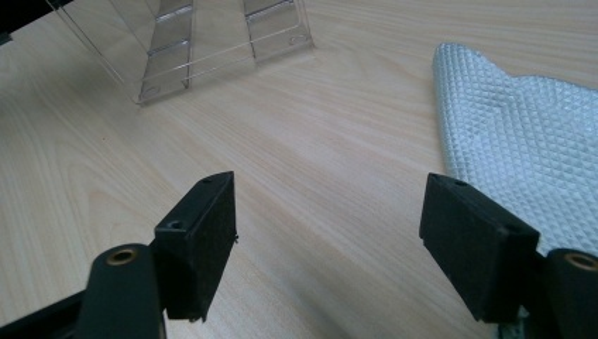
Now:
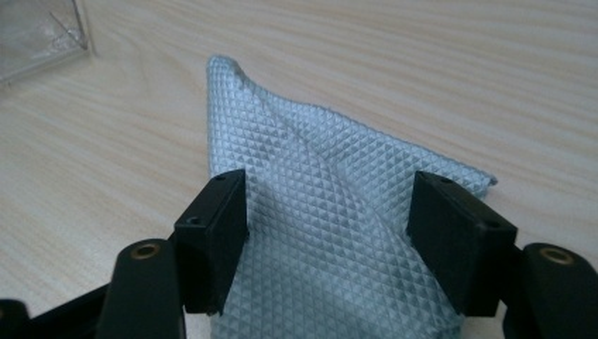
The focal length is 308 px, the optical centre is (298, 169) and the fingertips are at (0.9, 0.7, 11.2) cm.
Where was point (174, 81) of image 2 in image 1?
[386, 70]
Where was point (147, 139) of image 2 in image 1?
[372, 106]
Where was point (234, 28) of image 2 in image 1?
[431, 37]
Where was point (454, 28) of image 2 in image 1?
out of view
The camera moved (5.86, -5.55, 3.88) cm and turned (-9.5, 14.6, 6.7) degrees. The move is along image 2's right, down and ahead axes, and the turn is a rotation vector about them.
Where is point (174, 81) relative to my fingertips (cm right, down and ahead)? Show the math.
In image 1: (386, 70)
Lens distortion: small
With the camera's turn undone = (386, 70) rotated by (9.5, -14.6, -6.7) degrees = (293, 9)
Parallax in x = 293 - 174 = 119 px
Pixels from centre = 293 - 298 = -5 px
Depth = (focal length * move right - pixels from centre * move ahead) / parallax = (308 * 5.86 - (-5) * 3.88) / 119 = (1804.88 - (-19.4)) / 119 = 1824.28 / 119 = 15.3 cm
Right of the camera = (x - centre x) * depth / focal length = (174 - 298) * 15.3 / 308 = -6.2 cm
Down from the camera = (y - centre y) * depth / focal length = (81 - 169) * 15.3 / 308 = -4.4 cm
From the fingertips = (right, down, depth) - fingertips = (-6.2, -4.4, 15.3) - (0.9, 0.7, 11.2) = (-7.1, -5.1, 4.1) cm
If I closed now, would that point be between the fingertips? no
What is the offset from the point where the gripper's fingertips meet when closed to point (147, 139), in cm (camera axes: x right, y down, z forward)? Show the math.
In image 1: (372, 106)
Lens distortion: small
With the camera's turn undone = (372, 106) rotated by (9.5, -14.6, -6.7) degrees = (283, 49)
Parallax in x = 283 - 147 = 136 px
Pixels from centre = 283 - 298 = -15 px
Depth = (focal length * move right - pixels from centre * move ahead) / parallax = (308 * 5.86 - (-15) * 3.88) / 136 = (1804.88 - (-58.2)) / 136 = 1863.08 / 136 = 13.7 cm
Right of the camera = (x - centre x) * depth / focal length = (147 - 298) * 13.7 / 308 = -6.7 cm
Down from the camera = (y - centre y) * depth / focal length = (139 - 169) * 13.7 / 308 = -1.3 cm
From the fingertips = (right, down, depth) - fingertips = (-6.7, -1.3, 13.7) - (0.9, 0.7, 11.2) = (-7.6, -2.0, 2.5) cm
If I closed now, would that point be between the fingertips? no
